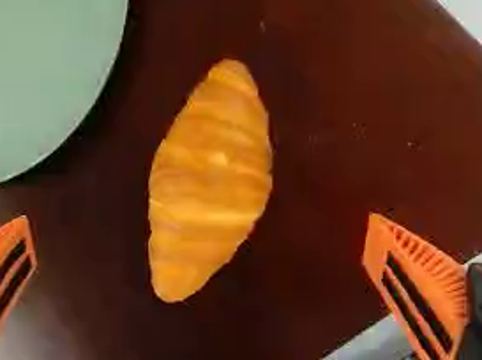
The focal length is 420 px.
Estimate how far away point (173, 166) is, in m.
0.229
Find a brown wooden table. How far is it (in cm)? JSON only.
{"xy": [392, 97], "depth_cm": 24.2}
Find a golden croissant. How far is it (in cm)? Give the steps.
Pixel: (210, 180)
Edge pixels: (210, 67), (210, 277)
Apparent span = 277 − 67 = 210 px
Real span ≈ 12.1 cm
Depth = focal length × real span ÷ apparent span = 420 × 12.1 ÷ 210 = 24.2 cm
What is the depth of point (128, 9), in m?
0.275
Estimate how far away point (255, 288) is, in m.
0.253
